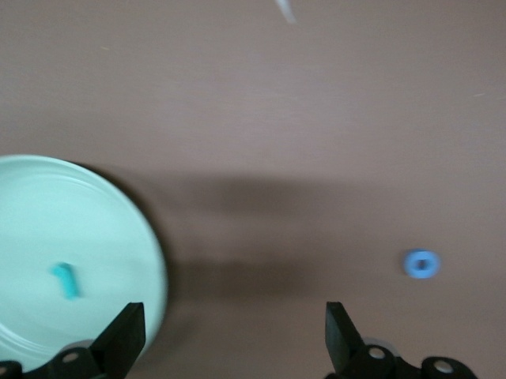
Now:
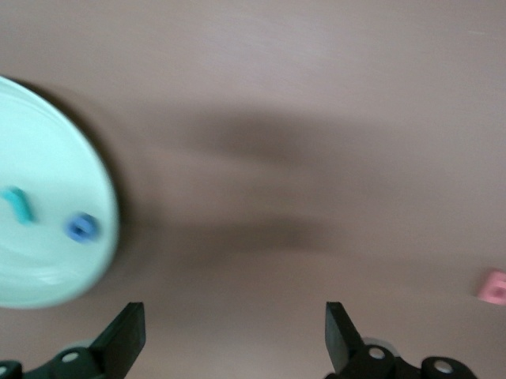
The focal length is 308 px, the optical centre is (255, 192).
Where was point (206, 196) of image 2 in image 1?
[250, 252]
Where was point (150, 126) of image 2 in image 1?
[194, 191]
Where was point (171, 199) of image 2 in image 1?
[216, 259]
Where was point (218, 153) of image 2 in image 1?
[259, 210]
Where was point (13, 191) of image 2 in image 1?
[61, 266]
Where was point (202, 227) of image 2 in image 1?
[247, 284]
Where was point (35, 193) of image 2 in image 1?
[84, 265]
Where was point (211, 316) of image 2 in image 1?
out of view
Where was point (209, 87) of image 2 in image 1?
[248, 151]
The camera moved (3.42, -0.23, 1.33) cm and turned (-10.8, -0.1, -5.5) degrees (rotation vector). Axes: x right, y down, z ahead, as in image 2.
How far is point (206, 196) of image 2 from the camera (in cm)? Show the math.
Match in image 1: (250, 252)
Lens distortion: small
Corrected for the turn = (250, 252) rotated by (10.8, 0.1, 5.5) degrees = (248, 193)
Shift in x = 248 - 206 = 42 px
Pixels from centre = 248 - 255 = -7 px
Depth = (focal length * move right - pixels from centre * move ahead) / shift = (308 * 3.42 - (-7) * 1.33) / 42 = (1053.36 - (-9.31)) / 42 = 1062.67 / 42 = 25.3 cm
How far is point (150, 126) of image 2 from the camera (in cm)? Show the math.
Match in image 1: (194, 191)
Lens distortion: small
Corrected for the turn = (194, 191) rotated by (10.8, 0.1, 5.5) degrees = (197, 126)
Shift in x = 197 - 150 = 47 px
Pixels from centre = 197 - 255 = -58 px
Depth = (focal length * move right - pixels from centre * move ahead) / shift = (308 * 3.42 - (-58) * 1.33) / 47 = (1053.36 - (-77.14)) / 47 = 1130.5 / 47 = 24.1 cm
